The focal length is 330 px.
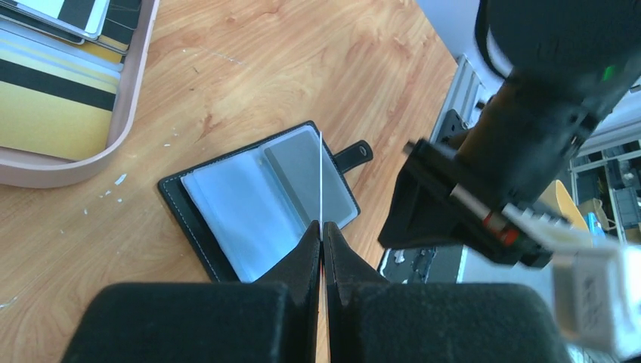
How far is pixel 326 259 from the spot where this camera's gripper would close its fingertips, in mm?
51

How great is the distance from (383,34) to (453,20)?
266 millimetres

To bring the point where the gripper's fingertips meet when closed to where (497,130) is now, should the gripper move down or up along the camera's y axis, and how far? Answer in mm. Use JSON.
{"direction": "up", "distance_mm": 50}

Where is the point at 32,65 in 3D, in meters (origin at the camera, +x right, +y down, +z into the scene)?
(-0.163, -0.066, 0.179)

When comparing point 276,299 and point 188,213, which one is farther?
point 188,213

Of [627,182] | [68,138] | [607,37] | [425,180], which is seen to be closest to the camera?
[607,37]

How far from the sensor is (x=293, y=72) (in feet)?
1.073

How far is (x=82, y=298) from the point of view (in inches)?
6.77

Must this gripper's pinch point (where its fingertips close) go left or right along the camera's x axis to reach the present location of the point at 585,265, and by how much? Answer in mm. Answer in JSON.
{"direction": "right", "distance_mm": 112}

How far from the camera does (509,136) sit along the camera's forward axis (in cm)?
18.5

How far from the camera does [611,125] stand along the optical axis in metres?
0.624

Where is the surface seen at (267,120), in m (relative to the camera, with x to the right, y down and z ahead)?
(-0.052, -0.057, 0.288)

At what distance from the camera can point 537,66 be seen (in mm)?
119

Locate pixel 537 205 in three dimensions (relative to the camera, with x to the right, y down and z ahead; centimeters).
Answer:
(12.6, 1.2, 19.3)

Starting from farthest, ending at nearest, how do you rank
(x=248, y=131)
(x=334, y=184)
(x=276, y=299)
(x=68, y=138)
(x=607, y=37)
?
(x=334, y=184), (x=248, y=131), (x=68, y=138), (x=607, y=37), (x=276, y=299)

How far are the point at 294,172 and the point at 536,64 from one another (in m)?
0.189

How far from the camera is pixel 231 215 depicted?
0.229m

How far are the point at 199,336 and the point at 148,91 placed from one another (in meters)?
0.240

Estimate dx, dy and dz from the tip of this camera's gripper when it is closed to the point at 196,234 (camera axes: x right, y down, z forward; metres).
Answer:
(-0.084, 0.014, 0.064)

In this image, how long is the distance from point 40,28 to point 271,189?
168 millimetres

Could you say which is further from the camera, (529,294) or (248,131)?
(248,131)

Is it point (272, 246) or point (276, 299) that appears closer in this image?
point (276, 299)

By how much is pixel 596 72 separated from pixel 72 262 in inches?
9.88

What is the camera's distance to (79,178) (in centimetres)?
17.0

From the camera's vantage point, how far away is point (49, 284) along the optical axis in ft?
0.542

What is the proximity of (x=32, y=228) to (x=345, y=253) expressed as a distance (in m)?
0.172

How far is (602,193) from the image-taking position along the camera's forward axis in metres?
3.906
